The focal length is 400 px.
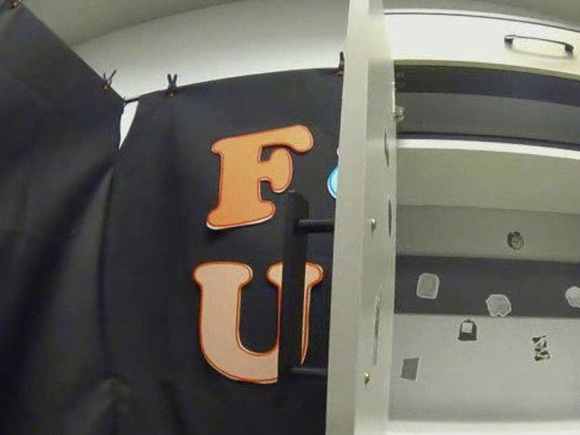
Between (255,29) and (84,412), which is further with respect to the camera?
(255,29)

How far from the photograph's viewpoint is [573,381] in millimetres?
520

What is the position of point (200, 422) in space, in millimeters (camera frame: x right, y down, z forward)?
(-241, 555, 826)

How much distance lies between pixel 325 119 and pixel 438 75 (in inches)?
20.58

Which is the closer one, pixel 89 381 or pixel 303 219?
pixel 303 219

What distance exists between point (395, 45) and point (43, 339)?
97.6 centimetres

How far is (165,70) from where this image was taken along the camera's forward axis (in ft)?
4.640

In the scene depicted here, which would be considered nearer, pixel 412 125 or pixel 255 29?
pixel 412 125

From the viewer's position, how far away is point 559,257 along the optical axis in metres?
0.613

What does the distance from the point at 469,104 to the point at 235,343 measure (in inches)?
29.97

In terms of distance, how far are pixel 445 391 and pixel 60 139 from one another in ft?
3.821

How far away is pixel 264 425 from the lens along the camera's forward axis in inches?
30.67

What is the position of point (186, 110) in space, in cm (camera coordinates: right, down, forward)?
(-34.6, -41.6, 123.5)

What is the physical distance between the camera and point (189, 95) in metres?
1.270

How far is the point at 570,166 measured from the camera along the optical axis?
18.22 inches

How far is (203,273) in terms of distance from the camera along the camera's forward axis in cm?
94.4

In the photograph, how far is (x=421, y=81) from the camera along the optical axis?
1.976ft

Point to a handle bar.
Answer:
[297,287]
